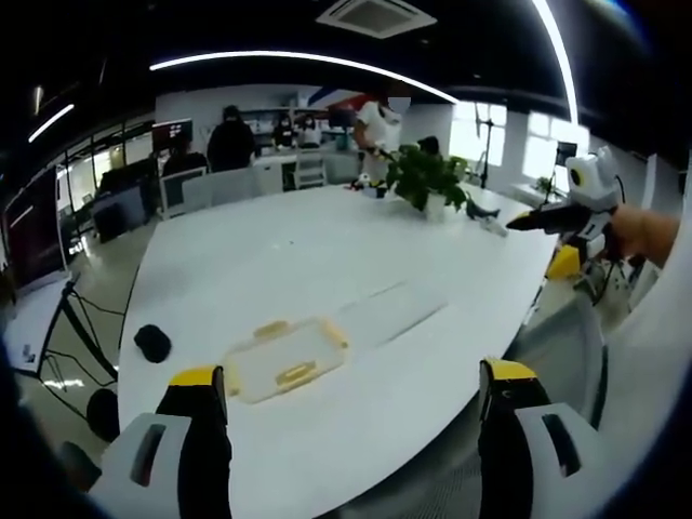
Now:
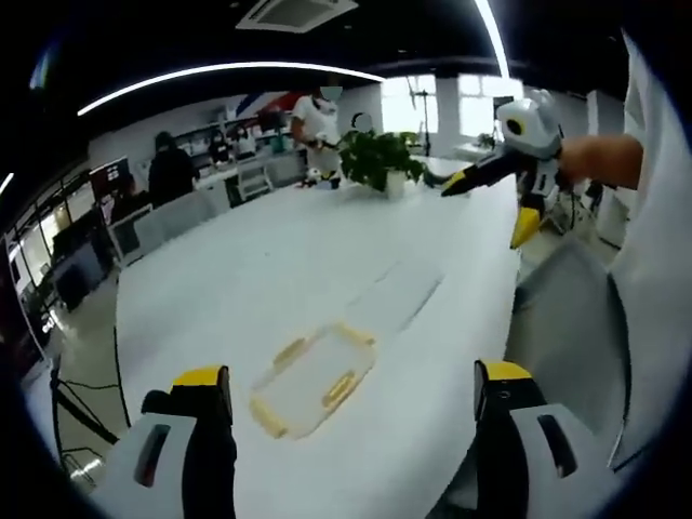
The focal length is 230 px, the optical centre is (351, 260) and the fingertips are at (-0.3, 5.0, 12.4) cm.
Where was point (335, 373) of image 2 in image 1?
[302, 360]
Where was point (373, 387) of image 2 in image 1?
[333, 384]
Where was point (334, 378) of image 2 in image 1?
[295, 364]
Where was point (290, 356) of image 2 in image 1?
[271, 334]
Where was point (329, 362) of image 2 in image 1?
[300, 349]
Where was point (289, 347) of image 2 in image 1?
[270, 325]
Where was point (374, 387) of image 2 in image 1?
[334, 384]
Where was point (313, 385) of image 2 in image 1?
[278, 364]
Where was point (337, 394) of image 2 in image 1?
[294, 377]
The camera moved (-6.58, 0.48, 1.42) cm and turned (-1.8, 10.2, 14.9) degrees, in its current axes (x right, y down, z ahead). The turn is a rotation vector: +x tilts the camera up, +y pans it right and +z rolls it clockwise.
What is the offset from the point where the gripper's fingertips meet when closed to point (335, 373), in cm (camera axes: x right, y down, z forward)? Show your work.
Same point in image 1: (302, 360)
Lens distortion: small
Corrected for the turn = (302, 360) rotated by (1.8, -10.2, -14.9) degrees = (287, 371)
Shift in x = 287 − 335 = -48 px
Pixels from centre = 287 − 351 = -64 px
Depth = (focal length × move right − pixels from centre × move ahead) ÷ shift = (230 × (-6.58) − (-64) × 1.42) ÷ (-48) = (-1513.4 − (-90.88)) ÷ (-48) = -1422.52 ÷ (-48) = 29.6 cm
Right of the camera ≈ -2.3 cm
Down from the camera ≈ 16.0 cm
From the fingertips = (right, down, depth) − fingertips = (-2.3, 16.0, 29.6) − (-0.3, 5.0, 12.4) = (-2.0, 11.0, 17.2) cm
If I closed now, would that point be between the fingertips? no
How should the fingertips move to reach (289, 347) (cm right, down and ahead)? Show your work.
Same point in image 1: (270, 325)
Lens distortion: small
Corrected for the turn = (270, 325) rotated by (1.8, -10.2, -14.9) degrees = (243, 347)
Shift in x = 243 − 289 = -46 px
Pixels from centre = 243 − 351 = -108 px
Depth = (focal length × move right − pixels from centre × move ahead) ÷ shift = (230 × (-6.58) − (-108) × 1.42) ÷ (-46) = (-1513.4 − (-153.36)) ÷ (-46) = -1360.04 ÷ (-46) = 29.6 cm
Right of the camera ≈ -8.7 cm
Down from the camera ≈ 12.2 cm
From the fingertips = (right, down, depth) − fingertips = (-8.7, 12.2, 29.6) − (-0.3, 5.0, 12.4) = (-8.4, 7.2, 17.2) cm
If I closed now, would that point be between the fingertips? no
